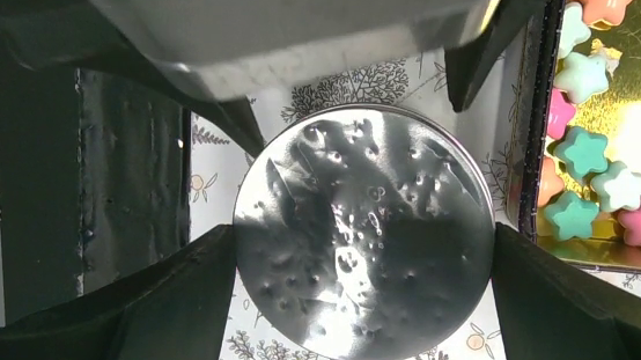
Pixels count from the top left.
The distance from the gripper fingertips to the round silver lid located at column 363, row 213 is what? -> 0.018 metres, roughly.
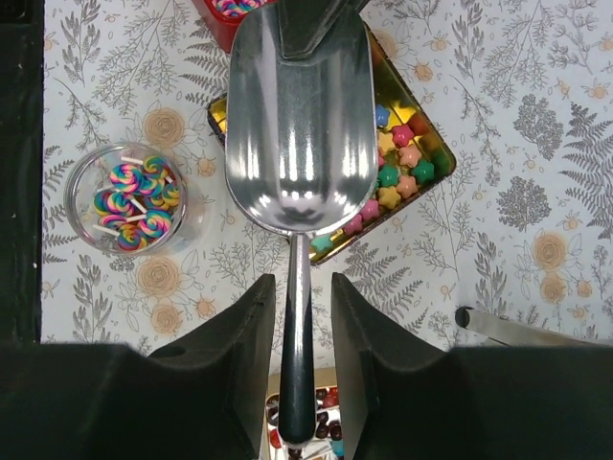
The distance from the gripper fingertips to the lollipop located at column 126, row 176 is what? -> 0.233 metres, roughly.
